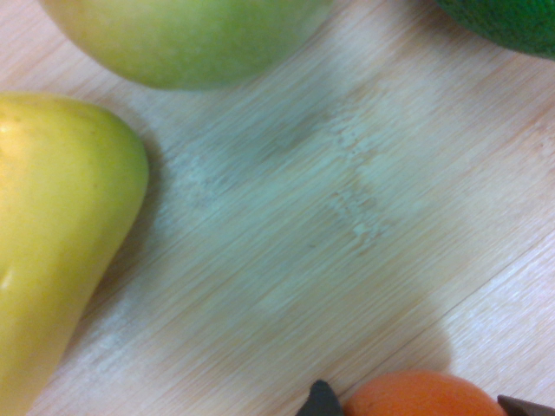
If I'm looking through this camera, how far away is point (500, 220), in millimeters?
Roughly 144 millimetres.
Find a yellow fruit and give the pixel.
(56, 243)
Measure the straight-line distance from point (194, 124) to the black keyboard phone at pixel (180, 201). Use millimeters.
I can't see the black keyboard phone here.
